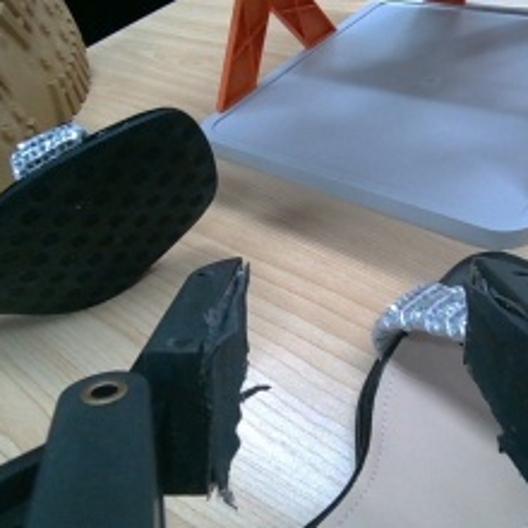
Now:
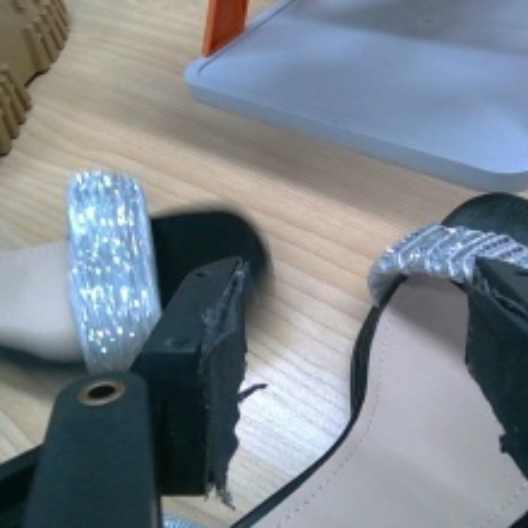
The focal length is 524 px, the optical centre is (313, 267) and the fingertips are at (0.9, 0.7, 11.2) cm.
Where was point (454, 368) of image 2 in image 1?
[453, 420]
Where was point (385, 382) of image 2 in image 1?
[387, 433]
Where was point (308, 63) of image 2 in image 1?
[317, 120]
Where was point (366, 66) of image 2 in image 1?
[371, 123]
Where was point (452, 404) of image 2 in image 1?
[451, 455]
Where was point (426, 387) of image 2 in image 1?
[426, 438]
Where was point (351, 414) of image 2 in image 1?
[356, 463]
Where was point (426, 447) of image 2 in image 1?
[426, 497]
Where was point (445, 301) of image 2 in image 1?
[443, 356]
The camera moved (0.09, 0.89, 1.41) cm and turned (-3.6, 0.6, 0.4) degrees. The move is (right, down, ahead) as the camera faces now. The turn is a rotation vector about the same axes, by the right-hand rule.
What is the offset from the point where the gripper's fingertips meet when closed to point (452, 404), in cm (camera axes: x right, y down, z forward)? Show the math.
In image 1: (451, 455)
Lens distortion: small, but the point shifts too little to triangulate reliably
Estimated depth ≈ 17.1 cm
Right of the camera = (x − centre x) × depth / focal length = (452 − 313) × 17.1 / 524 = 4.5 cm
Down from the camera = (y − centre y) × depth / focal length = (404 − 267) × 17.1 / 524 = 4.5 cm
Offset = (right, down, depth) − fingertips = (4.5, 4.5, 17.1) − (0.9, 0.7, 11.2) = (3.6, 3.8, 5.9) cm
Between the fingers? no
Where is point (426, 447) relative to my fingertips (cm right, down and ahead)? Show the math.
In image 1: (426, 497)
Lens distortion: small, but the point shifts too little to triangulate reliably
Estimated depth ≈ 16.5 cm
Right of the camera = (x − centre x) × depth / focal length = (426 − 313) × 16.5 / 524 = 3.6 cm
Down from the camera = (y − centre y) × depth / focal length = (447 − 267) × 16.5 / 524 = 5.7 cm
Offset = (right, down, depth) − fingertips = (3.6, 5.7, 16.5) − (0.9, 0.7, 11.2) = (2.7, 5.0, 5.3) cm
Between the fingers? no
